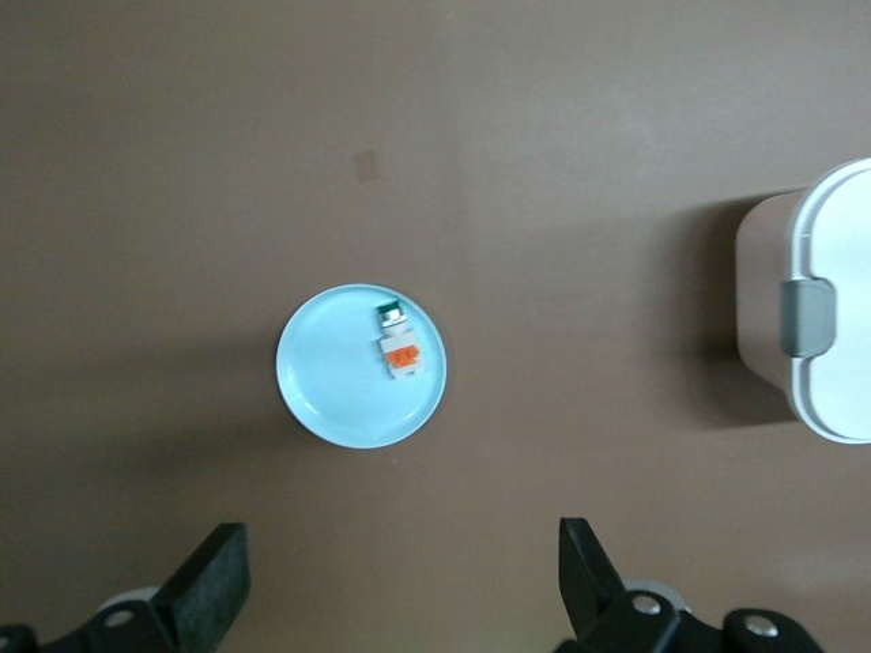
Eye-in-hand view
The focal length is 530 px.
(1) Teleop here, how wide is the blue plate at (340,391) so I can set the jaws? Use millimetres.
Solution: 184 millimetres
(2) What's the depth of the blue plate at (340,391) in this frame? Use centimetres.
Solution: 59.1 centimetres
